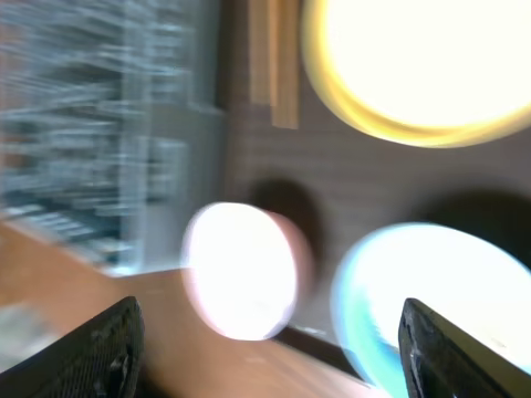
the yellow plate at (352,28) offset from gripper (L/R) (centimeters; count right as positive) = 7
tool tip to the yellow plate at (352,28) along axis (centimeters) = 24
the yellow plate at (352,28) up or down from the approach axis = up
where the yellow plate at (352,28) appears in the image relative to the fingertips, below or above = above
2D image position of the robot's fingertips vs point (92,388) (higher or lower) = higher
